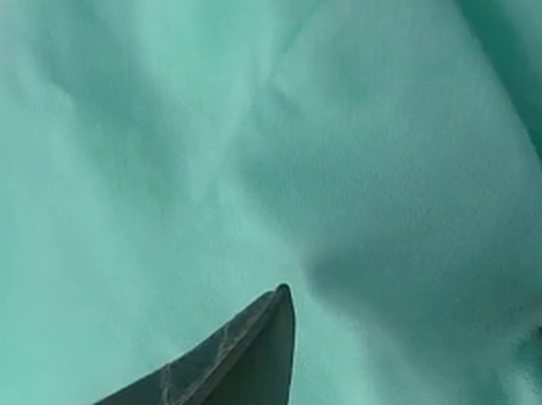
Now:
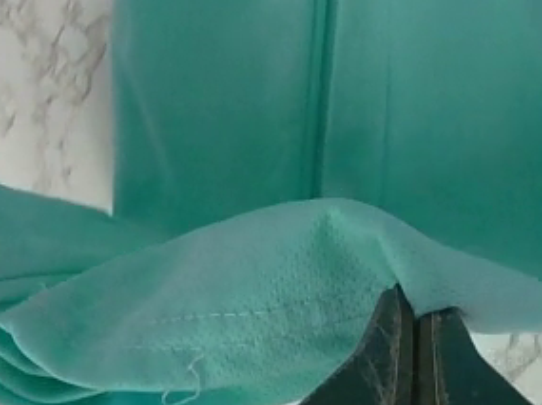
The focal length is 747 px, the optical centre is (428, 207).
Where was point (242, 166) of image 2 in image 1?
out of view
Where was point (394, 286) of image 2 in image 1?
moved
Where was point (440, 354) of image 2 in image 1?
on the gripper
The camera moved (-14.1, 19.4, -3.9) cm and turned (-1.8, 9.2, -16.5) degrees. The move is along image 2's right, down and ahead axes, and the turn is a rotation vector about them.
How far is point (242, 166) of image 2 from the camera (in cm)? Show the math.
In image 1: out of view, so can't triangulate
Depth by eye ≈ 29.1 cm
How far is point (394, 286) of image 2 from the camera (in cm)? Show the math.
In image 1: it moved, so can't triangulate
Depth by eye ≈ 14.8 cm
